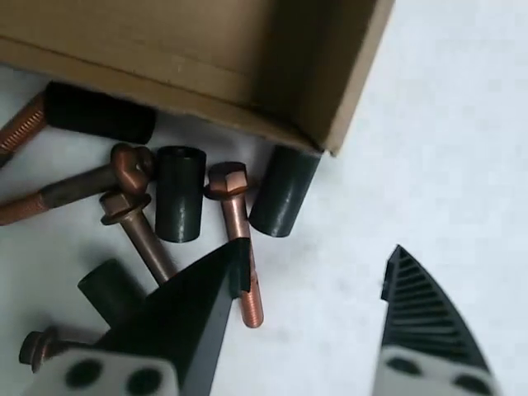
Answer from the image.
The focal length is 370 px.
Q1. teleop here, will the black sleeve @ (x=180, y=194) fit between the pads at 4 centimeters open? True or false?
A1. true

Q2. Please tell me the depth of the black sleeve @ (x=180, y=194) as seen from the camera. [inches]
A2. 5.5

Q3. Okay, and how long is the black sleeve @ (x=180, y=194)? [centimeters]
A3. 3.7

